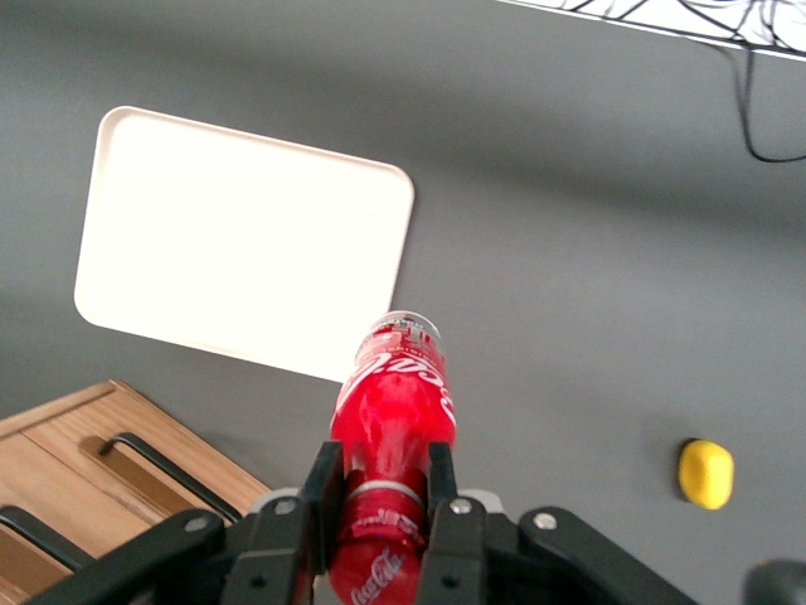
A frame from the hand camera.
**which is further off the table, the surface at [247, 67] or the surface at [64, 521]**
The surface at [64, 521]

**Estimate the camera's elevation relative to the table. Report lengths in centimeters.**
58.4 centimetres

